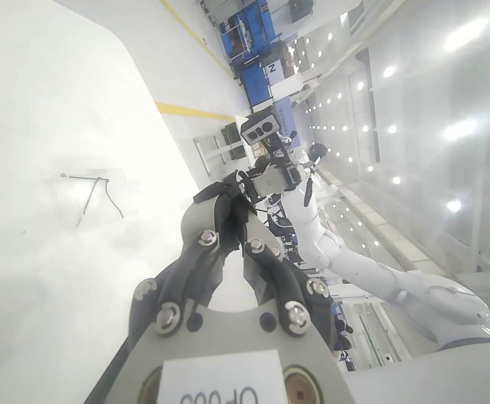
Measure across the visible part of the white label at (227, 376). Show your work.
Actual size: about 3.3 cm
Edge pixels: (160, 376), (283, 376)
Apparent size = 283 - 160 = 123 px
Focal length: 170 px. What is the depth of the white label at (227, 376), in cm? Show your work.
Depth = focal length * actual size / apparent size = 170 * 3.3 / 123 = 4.6 cm
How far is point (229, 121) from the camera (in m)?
3.580
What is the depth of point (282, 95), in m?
5.347
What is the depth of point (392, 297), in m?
0.441
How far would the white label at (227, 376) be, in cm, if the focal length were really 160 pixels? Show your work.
Depth = focal length * actual size / apparent size = 160 * 3.3 / 123 = 4.3 cm
